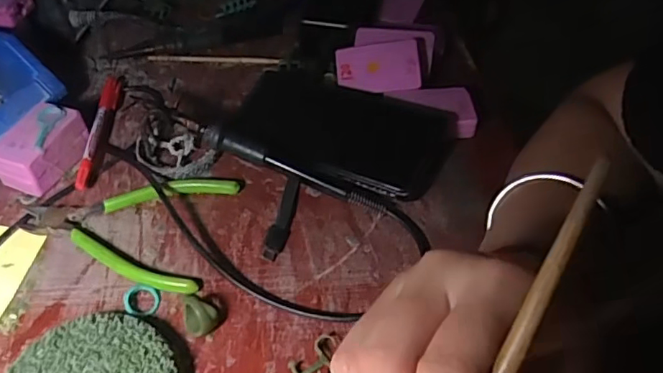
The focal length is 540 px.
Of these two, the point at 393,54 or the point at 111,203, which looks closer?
the point at 111,203

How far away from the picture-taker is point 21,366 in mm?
299

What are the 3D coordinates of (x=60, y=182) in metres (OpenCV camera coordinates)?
(-0.219, -0.003, 0.418)

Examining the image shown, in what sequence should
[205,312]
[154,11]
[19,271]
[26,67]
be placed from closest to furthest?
1. [205,312]
2. [19,271]
3. [26,67]
4. [154,11]

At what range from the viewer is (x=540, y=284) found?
0.172m

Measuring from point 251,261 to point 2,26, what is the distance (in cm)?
33.7

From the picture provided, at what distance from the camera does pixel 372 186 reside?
0.406 meters

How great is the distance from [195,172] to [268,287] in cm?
11.8

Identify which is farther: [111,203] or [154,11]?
[154,11]

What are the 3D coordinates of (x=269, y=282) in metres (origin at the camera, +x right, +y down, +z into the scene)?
(-0.041, 0.063, 0.362)

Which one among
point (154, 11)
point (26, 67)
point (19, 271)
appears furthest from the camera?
point (154, 11)

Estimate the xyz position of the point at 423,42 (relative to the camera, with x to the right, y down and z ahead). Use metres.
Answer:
(0.081, -0.128, 0.490)

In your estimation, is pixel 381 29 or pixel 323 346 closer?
pixel 323 346

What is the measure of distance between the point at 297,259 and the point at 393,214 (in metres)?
0.076

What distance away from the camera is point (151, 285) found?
1.156 ft

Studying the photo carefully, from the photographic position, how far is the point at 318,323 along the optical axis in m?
0.341

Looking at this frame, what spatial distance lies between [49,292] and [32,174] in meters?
0.095

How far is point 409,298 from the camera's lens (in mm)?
200

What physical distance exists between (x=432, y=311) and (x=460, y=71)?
372 mm

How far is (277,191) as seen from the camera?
416 mm

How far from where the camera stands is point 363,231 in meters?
0.392

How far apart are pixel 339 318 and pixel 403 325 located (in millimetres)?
157

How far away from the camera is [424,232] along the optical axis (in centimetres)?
39.1
